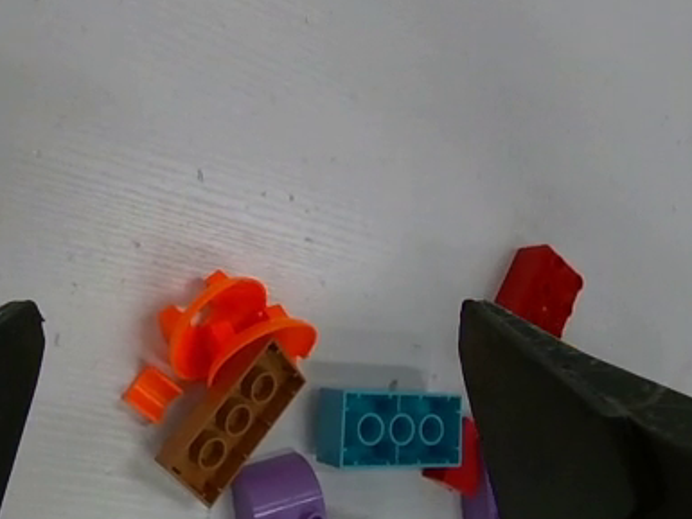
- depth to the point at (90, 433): 25.4 centimeters.
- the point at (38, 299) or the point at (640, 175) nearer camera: The point at (38, 299).
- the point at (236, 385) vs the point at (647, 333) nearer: The point at (236, 385).
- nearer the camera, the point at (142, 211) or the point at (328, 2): The point at (142, 211).
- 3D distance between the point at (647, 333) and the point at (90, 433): 32.6 centimeters.
